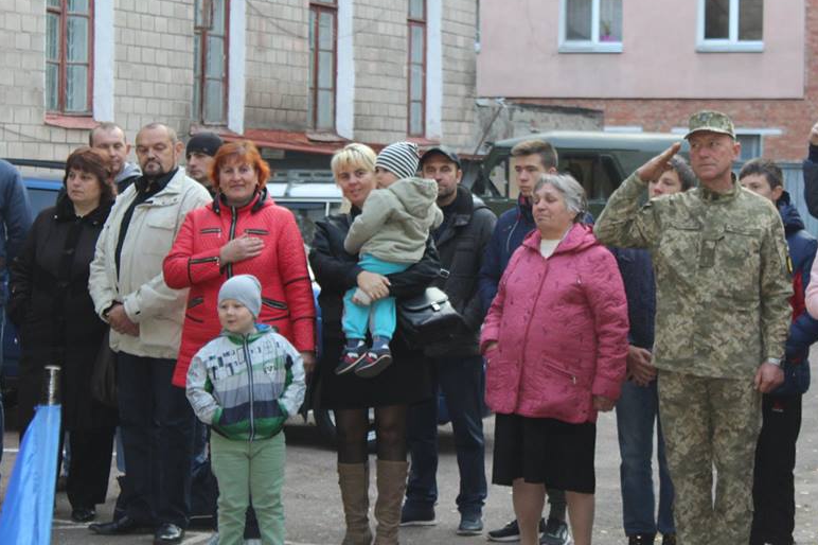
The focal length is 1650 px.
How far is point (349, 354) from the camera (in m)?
7.906
